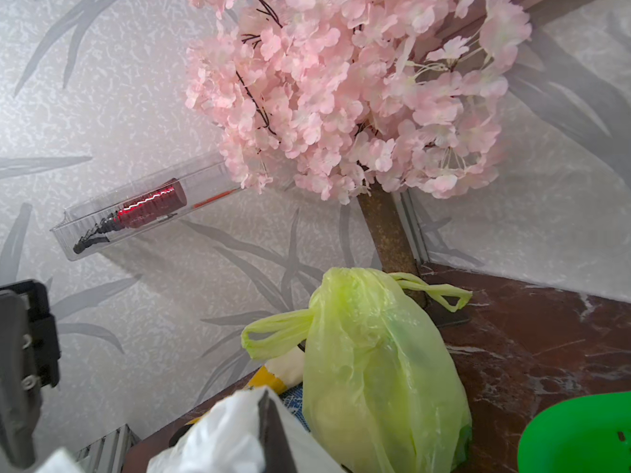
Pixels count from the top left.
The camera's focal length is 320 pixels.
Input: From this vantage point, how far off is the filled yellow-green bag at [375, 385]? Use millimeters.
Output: approximately 345 millimeters
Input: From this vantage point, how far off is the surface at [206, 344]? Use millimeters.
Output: approximately 640 millimeters
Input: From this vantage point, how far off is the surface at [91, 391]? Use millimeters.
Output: approximately 549 millimeters
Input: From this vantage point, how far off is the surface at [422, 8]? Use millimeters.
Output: approximately 369 millimeters
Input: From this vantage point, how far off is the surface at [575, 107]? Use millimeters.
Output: approximately 480 millimeters
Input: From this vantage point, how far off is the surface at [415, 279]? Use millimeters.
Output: approximately 434 millimeters
